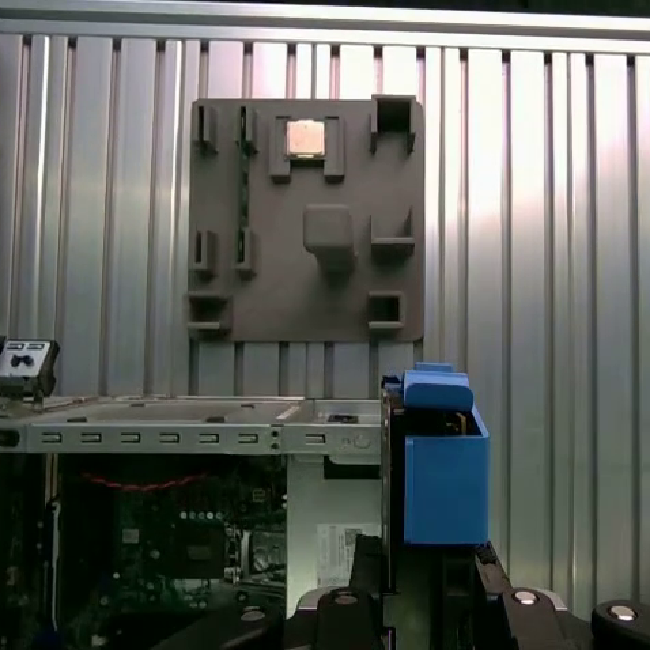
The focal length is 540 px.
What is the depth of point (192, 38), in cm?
48.6
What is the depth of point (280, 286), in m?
0.47
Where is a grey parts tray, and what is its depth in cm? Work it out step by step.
Position in the image: (306, 188)
Edge pixels: (305, 101), (305, 340)
Size in pixels = 340 - 101 = 239 px
Real size ≈ 21.3 cm
Distance = focal length * real size / size in pixels = 540 * 21.3 / 239 = 48.1 cm
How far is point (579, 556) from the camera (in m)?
0.48
